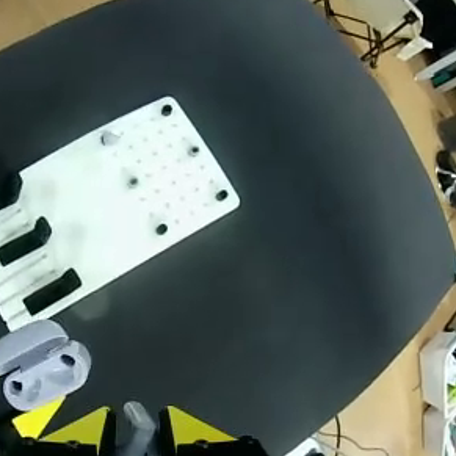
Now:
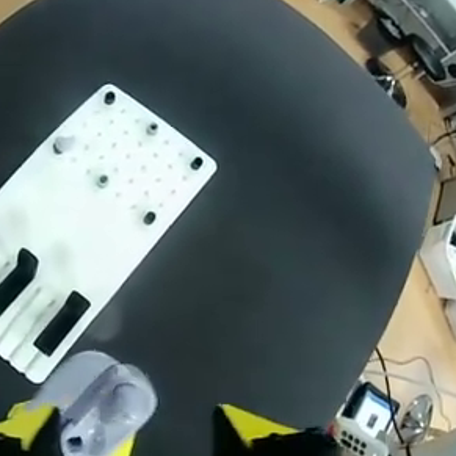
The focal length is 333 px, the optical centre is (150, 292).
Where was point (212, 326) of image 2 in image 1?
[182, 343]
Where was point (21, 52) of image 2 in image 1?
[105, 40]
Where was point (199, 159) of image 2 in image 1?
[225, 192]
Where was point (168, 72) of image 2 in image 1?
[229, 103]
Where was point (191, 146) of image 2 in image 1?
[223, 178]
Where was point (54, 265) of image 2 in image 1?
[65, 240]
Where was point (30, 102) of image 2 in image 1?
[96, 90]
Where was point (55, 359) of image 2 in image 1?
[34, 319]
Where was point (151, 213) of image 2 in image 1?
[163, 226]
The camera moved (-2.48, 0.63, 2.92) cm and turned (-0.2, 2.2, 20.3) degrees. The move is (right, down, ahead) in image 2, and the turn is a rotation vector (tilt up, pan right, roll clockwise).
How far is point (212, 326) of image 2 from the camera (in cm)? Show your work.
Match in image 1: (182, 343)
Lens distortion: small
Corrected for the turn = (182, 343) rotated by (0.2, -2.2, -20.3) degrees = (185, 330)
Disparity in x = 185 − 212 = -27 px
Pixels from centre = 185 − 150 = 35 px
Depth = (focal length × move right − pixels from centre × move ahead) / disparity = (333 × (-2.48) − 35 × 2.92) / (-27) = (-825.84 − 102.2) / (-27) = -928.04 / (-27) = 34.4 cm
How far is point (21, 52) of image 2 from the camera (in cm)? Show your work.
Match in image 1: (105, 40)
Lens distortion: too large to triangulate
Depth ≈ 30.6 cm
